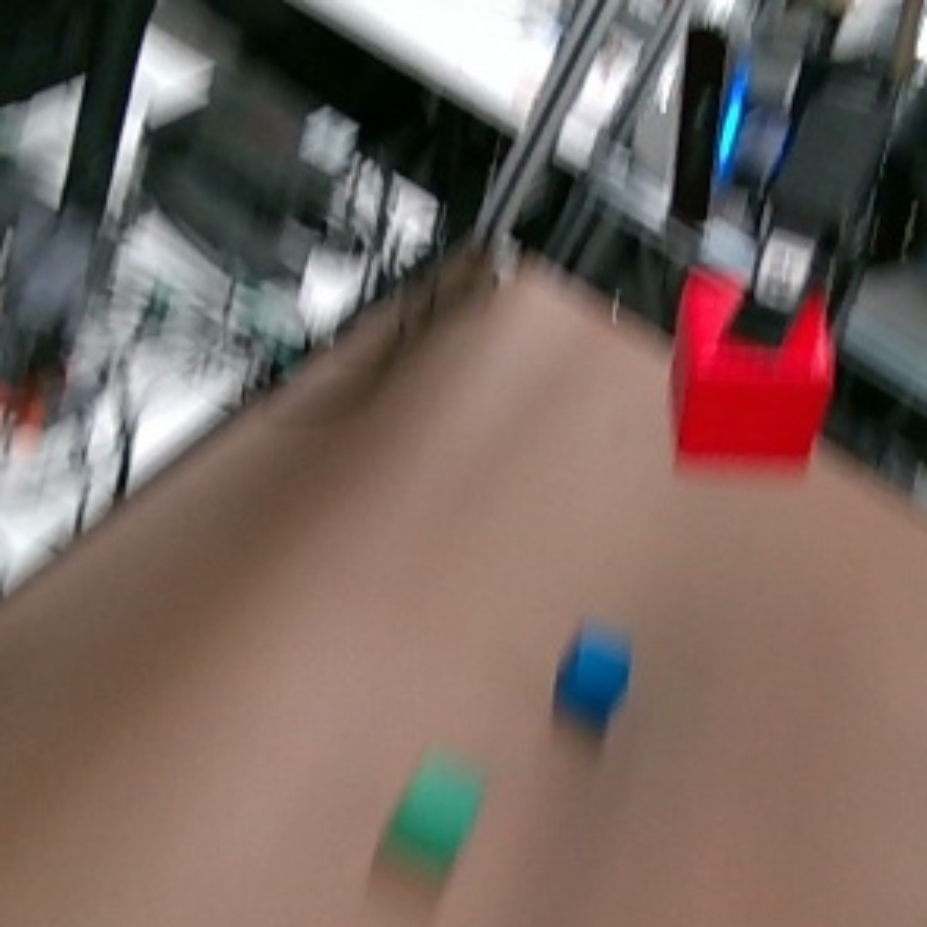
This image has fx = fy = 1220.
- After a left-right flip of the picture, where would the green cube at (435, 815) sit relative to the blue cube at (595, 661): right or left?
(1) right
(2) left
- (1) right
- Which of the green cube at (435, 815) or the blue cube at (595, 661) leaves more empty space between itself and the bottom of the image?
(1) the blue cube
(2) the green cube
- (1) the blue cube
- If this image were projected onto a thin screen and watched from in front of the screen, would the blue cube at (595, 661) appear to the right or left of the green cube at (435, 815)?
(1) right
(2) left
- (1) right
